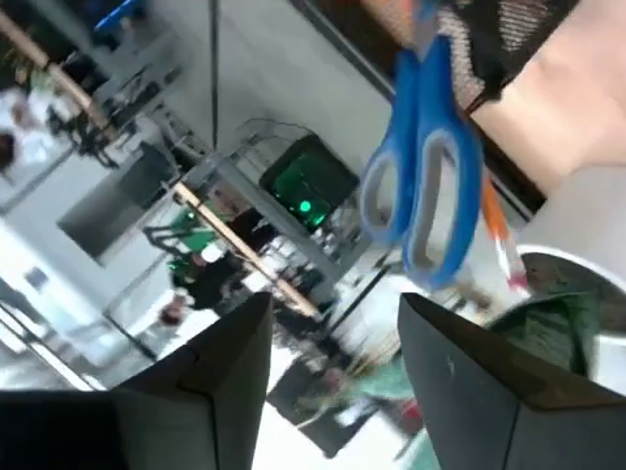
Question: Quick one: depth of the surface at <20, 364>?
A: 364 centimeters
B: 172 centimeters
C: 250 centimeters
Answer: A

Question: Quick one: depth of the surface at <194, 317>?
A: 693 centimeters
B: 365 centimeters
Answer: B

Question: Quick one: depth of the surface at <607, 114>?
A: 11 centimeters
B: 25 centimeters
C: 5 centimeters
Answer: B

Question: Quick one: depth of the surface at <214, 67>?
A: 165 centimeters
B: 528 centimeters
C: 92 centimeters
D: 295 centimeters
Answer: D

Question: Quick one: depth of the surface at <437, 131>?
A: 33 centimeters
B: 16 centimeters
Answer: B

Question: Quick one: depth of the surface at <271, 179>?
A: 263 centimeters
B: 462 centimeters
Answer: A

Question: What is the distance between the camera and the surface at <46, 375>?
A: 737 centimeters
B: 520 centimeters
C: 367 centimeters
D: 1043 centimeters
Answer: C

